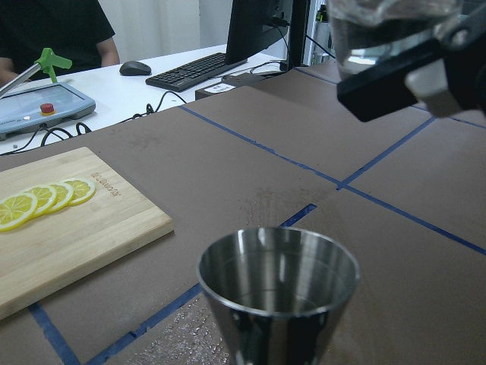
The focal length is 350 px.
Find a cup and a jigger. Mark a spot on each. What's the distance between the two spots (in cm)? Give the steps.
Cup: at (394, 30), depth ~ 10.9 cm
Jigger: at (277, 283), depth ~ 14.1 cm
Offset in the image plane ~ 9.3 cm
Depth offset = 14.1 - 10.9 = 3.2 cm
Total distance = sqrt(offset in the image plane**2 + depth offset**2) = sqrt(9.3**2 + 3.2**2) = 9.8 cm
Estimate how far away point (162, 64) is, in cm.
133.3
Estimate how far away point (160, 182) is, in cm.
50.4
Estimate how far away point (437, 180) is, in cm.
53.8
